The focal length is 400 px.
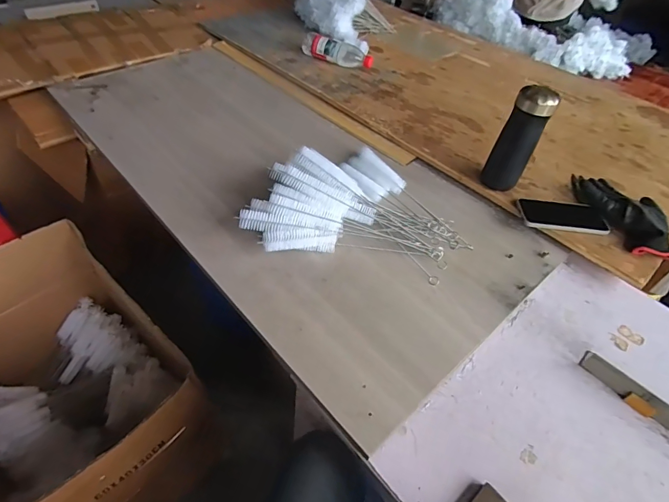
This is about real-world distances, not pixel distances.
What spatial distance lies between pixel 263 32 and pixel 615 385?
54.73 inches

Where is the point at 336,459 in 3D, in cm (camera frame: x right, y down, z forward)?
(0.2, 28.7, 55.4)

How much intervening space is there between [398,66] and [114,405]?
1279mm

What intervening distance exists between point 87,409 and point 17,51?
102.0 centimetres

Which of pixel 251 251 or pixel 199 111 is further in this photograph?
pixel 199 111

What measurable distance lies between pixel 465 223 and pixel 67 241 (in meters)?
1.019

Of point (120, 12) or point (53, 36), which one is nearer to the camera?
point (53, 36)

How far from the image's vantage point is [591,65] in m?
1.416

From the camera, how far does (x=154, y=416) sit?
2.330 feet

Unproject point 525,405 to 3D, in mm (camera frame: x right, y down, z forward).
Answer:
(271, 220, 586)

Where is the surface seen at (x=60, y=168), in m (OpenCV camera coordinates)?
(-0.829, -0.248, 1.175)

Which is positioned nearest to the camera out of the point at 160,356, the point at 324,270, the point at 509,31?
the point at 324,270

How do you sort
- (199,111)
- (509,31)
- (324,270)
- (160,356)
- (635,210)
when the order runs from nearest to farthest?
(324,270), (635,210), (199,111), (160,356), (509,31)

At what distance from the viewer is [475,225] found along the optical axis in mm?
804

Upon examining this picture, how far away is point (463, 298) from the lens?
0.679 m

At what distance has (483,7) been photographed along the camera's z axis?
1511mm

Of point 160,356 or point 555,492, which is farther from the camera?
point 160,356

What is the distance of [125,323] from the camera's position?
48.00 inches

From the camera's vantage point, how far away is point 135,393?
1.024 metres

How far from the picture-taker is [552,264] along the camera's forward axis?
0.761 metres

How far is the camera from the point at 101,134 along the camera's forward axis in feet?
2.841

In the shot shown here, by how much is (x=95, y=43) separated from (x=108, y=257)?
0.693 metres

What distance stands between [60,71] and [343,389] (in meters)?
1.184
